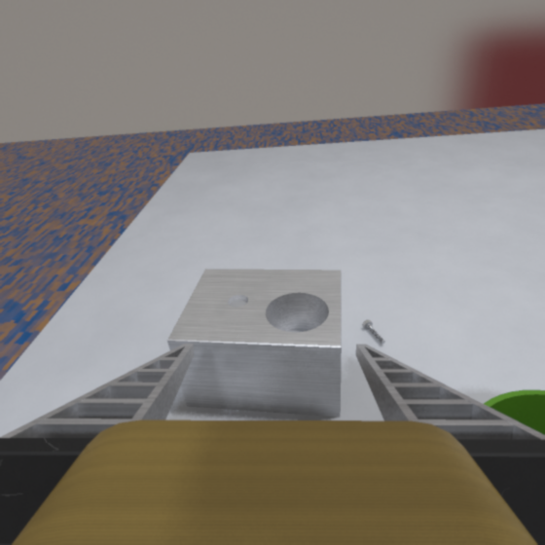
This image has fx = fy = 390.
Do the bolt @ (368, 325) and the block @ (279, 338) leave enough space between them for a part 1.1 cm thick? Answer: yes
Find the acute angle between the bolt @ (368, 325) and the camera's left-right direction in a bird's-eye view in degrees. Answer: 70 degrees
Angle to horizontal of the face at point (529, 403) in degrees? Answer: 90 degrees
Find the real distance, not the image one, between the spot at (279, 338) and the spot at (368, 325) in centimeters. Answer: 10.3 cm
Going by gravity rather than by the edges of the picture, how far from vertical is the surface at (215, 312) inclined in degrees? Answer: 90 degrees
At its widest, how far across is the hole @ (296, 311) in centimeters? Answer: 3.7 cm
